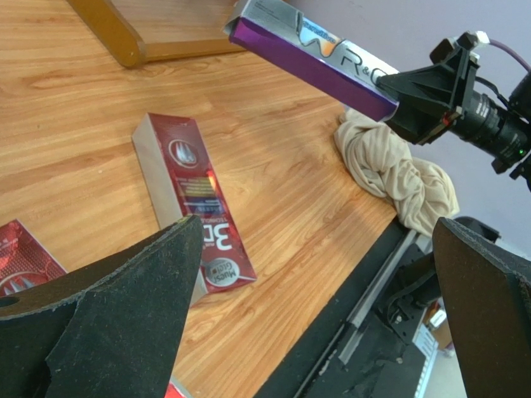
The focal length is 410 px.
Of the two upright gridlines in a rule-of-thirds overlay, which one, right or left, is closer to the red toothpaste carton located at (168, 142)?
Left
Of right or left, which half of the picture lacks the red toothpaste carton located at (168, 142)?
Right
